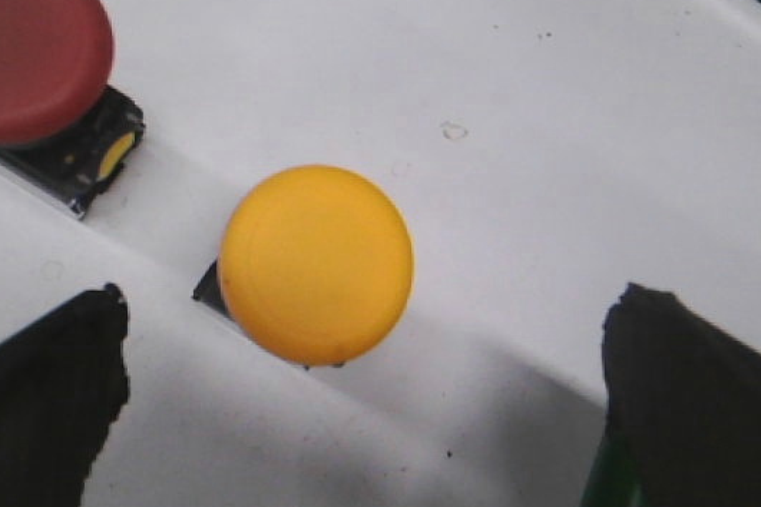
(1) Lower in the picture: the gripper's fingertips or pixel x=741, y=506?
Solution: Pixel x=741, y=506
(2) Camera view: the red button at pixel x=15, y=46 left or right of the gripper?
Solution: Left
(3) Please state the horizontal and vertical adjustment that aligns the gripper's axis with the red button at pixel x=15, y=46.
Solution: Left: 6.6 centimetres and up: 4.8 centimetres
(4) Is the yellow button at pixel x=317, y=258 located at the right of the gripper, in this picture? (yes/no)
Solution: No
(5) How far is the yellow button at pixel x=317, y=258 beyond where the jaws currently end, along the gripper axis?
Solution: Approximately 2.5 centimetres
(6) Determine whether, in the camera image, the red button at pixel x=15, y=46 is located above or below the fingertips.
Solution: Above
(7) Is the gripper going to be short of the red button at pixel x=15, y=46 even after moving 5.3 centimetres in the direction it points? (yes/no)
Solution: No
